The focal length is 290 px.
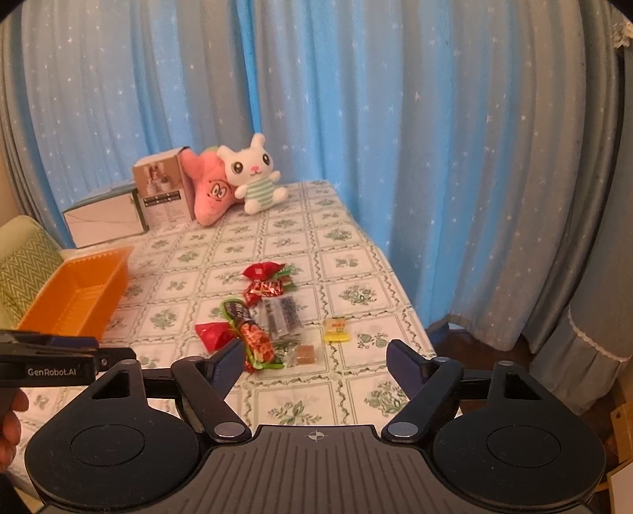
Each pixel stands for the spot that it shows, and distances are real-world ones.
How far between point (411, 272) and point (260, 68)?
33.46 inches

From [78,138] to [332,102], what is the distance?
108.8cm

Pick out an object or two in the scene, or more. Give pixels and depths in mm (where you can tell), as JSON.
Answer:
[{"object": "white bunny plush", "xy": [253, 174], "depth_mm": 654}, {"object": "orange tray", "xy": [75, 297], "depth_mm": 488}, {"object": "white box", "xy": [103, 222], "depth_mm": 654}, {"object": "brown carton", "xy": [162, 194], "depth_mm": 665}, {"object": "green cushion", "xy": [24, 269]}, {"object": "pink plush", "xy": [210, 194], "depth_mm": 677}]

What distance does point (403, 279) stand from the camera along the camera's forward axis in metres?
1.078

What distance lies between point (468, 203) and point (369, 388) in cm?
85.0

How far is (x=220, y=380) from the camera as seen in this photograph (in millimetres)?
95

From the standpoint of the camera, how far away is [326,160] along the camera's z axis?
0.877 m

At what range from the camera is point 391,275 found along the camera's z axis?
1.505 ft

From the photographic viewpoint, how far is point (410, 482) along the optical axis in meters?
0.041

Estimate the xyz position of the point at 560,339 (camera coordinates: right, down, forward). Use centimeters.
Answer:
(95.3, 25.5, 83.4)

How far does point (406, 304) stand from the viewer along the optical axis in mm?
400

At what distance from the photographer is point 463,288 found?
1126mm

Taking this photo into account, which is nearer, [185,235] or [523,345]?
[185,235]

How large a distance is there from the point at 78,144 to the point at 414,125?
1340mm

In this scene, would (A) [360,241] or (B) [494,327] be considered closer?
(A) [360,241]

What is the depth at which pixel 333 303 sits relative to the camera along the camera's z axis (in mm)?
419

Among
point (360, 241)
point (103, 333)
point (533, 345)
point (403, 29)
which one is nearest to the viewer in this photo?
point (103, 333)

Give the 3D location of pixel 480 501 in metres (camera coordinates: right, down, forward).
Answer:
(0.028, 0.039, 0.033)
